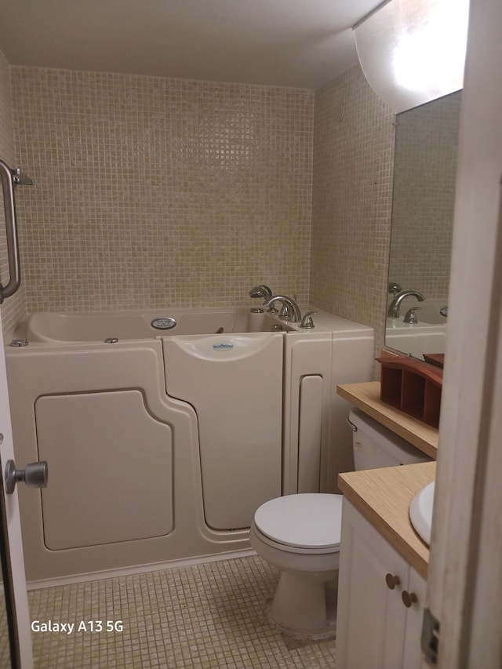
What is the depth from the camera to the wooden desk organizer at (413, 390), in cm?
176.0
